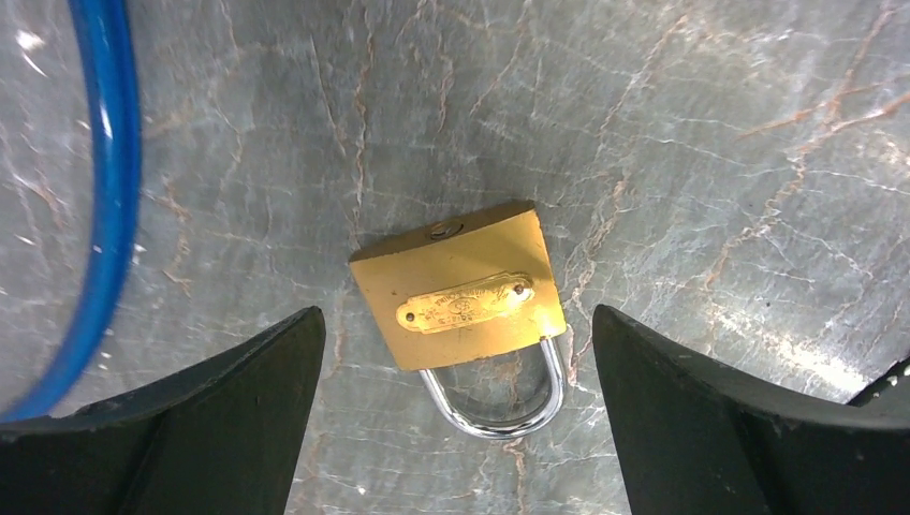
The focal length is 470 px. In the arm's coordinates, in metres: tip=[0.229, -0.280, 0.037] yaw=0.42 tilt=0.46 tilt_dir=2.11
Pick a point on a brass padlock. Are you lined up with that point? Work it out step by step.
Brass padlock: at (456, 283)
Spot straight below the gripper: (458, 301)
Offset right in the image ~ -0.001 m
Offset up in the image ~ 0.006 m
Image right, in the arm's axes = (cos(yaw), sin(yaw)) = (cos(0.42), sin(0.42)) = (0.913, 0.408)
Image up, in the arm's axes = (-sin(yaw), cos(yaw)) = (-0.408, 0.913)
Move = offset right * image right + offset up * image up = -0.001 * (0.913, 0.408) + 0.006 * (-0.408, 0.913) = (-0.003, 0.005) m
Goal = tip + move = (0.229, -0.280) + (-0.003, 0.005) = (0.226, -0.275) m
Length of the move = sqrt((-0.003)**2 + 0.005**2) = 0.006 m
Lined up (within 0.02 m)? 0.006 < 0.02, so yes
